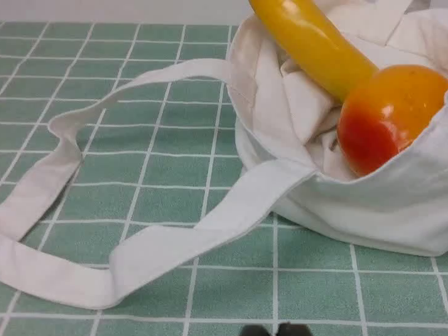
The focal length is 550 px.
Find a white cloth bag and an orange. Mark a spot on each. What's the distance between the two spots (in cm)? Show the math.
White cloth bag: at (410, 209), depth ≈ 29.8 cm
Orange: at (393, 103), depth ≈ 32.2 cm
Offset across the image ≈ 6.3 cm
Depth offset = 32.2 - 29.8 = 2.4 cm
Total distance = √(offset across the image² + depth offset²) = √(6.3² + 2.4²) = 6.7 cm
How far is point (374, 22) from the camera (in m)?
0.43
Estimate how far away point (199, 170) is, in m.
0.40
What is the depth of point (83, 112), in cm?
40.8
